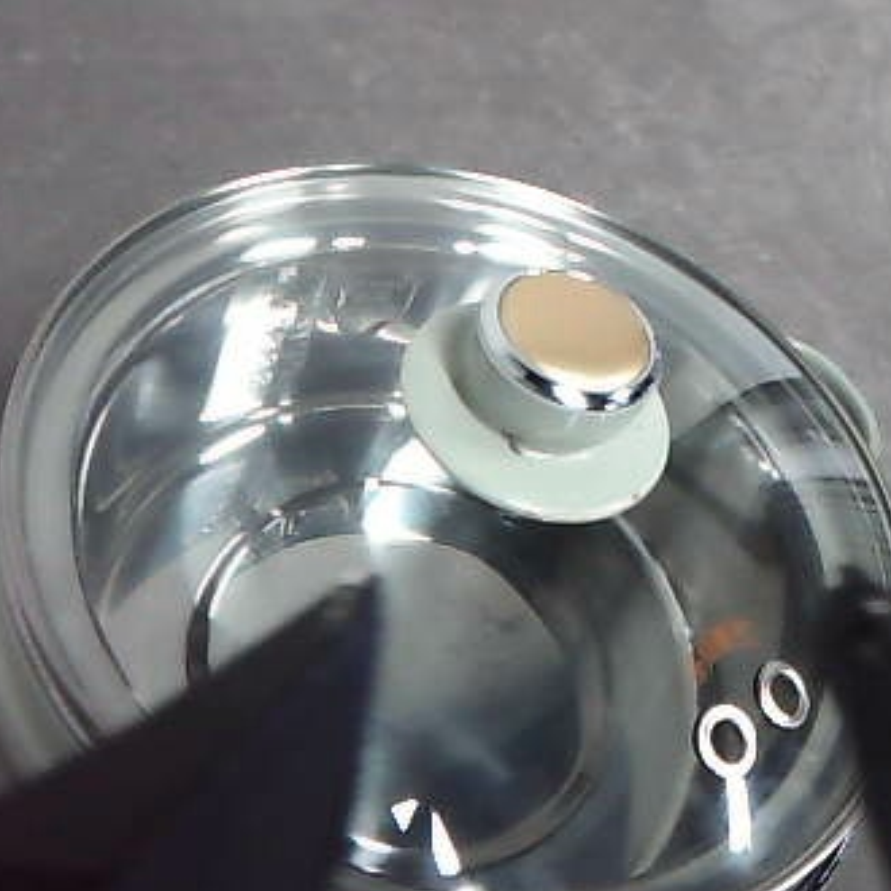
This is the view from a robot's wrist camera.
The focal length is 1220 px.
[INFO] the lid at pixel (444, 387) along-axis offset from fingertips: 159 millimetres
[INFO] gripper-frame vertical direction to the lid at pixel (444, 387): Down
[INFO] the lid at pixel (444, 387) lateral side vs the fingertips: Left
